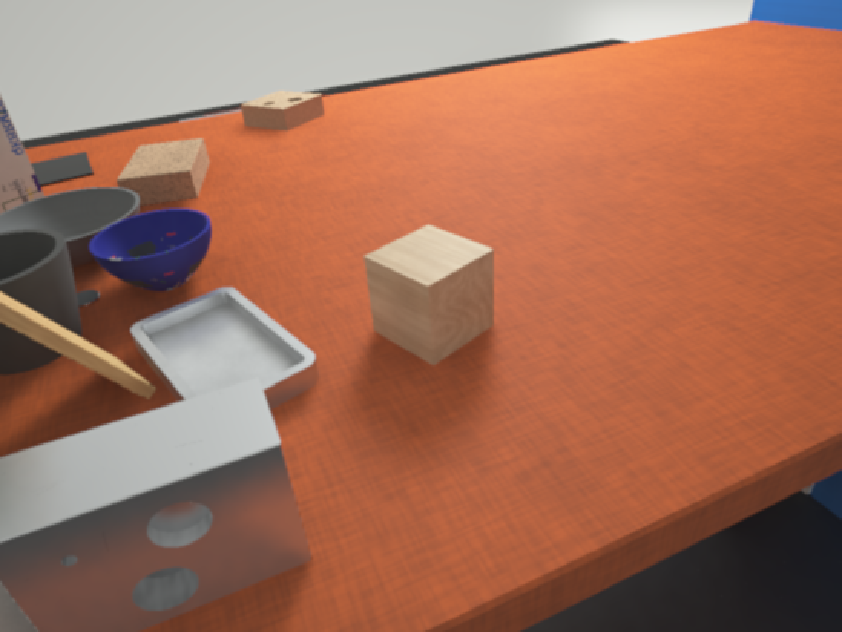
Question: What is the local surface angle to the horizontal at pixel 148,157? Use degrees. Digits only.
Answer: 0

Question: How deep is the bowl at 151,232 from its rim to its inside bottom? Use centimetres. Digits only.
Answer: 3.5

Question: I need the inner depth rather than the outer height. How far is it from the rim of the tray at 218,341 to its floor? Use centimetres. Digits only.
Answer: 0.9

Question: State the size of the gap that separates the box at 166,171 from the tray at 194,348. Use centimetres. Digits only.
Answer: 21.7

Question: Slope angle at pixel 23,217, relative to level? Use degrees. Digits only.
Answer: 64

